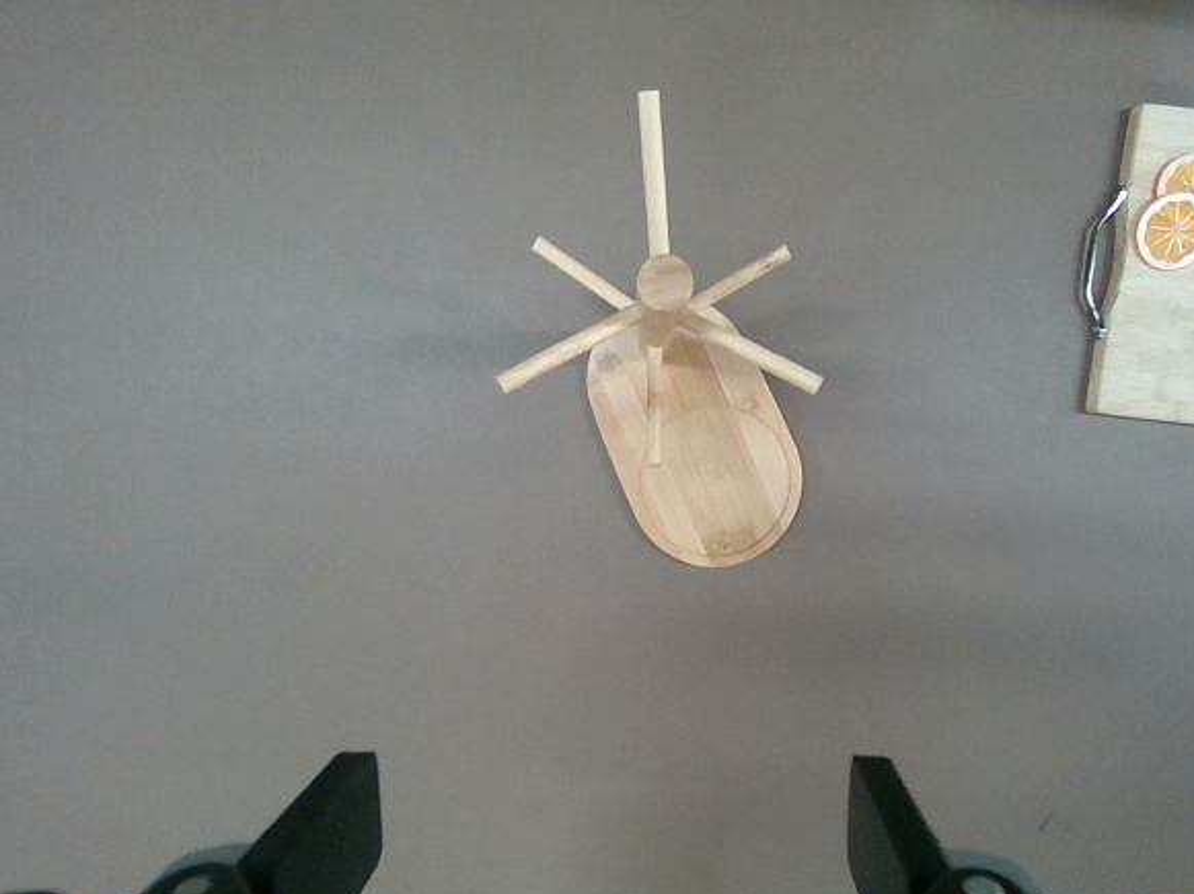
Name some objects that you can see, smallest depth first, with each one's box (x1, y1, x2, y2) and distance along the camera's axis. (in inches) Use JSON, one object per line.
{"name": "metal bracket", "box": [1081, 187, 1128, 341], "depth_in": 24.3}
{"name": "wooden mug tree", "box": [497, 90, 822, 567], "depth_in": 24.7}
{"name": "wooden cutting board", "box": [588, 333, 804, 567], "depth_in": 24.8}

